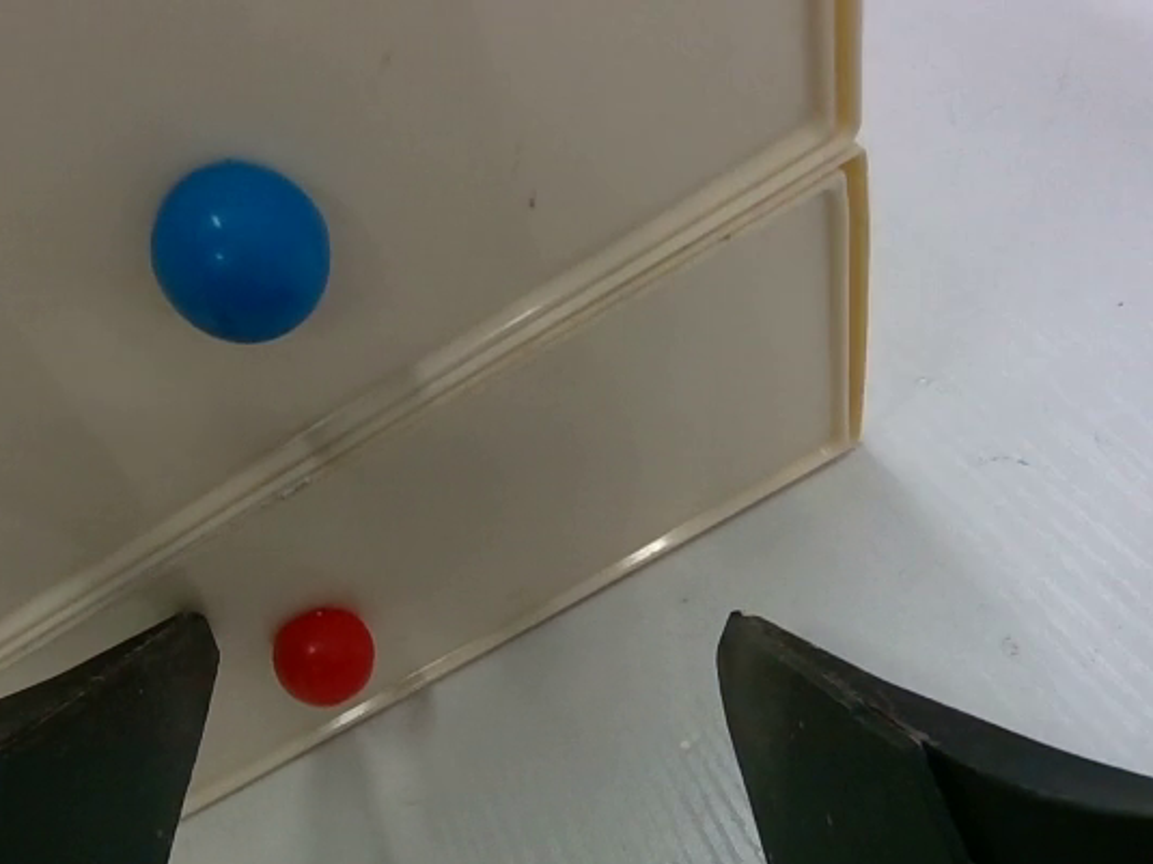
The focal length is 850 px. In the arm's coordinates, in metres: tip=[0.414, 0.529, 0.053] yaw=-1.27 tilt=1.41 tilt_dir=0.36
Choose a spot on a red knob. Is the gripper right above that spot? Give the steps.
Red knob: at (322, 656)
Where the gripper would land: (529, 702)
Error right in the image ≈ -0.025 m
Error up in the image ≈ -0.003 m
Image right, in the arm's axes = (cos(yaw), sin(yaw)) = (cos(-1.27), sin(-1.27)) = (0.296, -0.955)
Image up, in the arm's axes = (-sin(yaw), cos(yaw)) = (0.955, 0.296)
Move = error right * image right + error up * image up = -0.025 * (0.296, -0.955) + (-0.003) * (0.955, 0.296) = (-0.010, 0.023) m
New position = tip + move = (0.414, 0.529) + (-0.010, 0.023) = (0.404, 0.552) m
Distance to move = sqrt((-0.010)^2 + 0.023^2) = 0.025 m
Lined up (within 0.02 m)? 0.025 >= 0.02, so no
